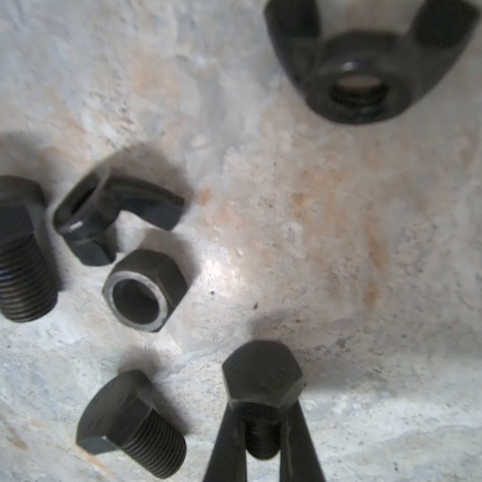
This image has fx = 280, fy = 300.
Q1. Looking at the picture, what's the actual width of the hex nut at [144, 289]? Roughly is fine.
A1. 2 cm

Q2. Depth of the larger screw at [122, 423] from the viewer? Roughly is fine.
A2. 9 cm

